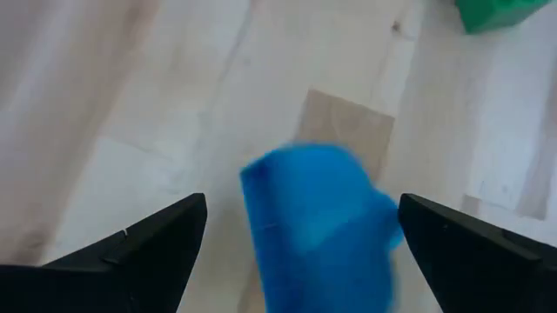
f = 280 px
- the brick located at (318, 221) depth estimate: 4.1 inches.
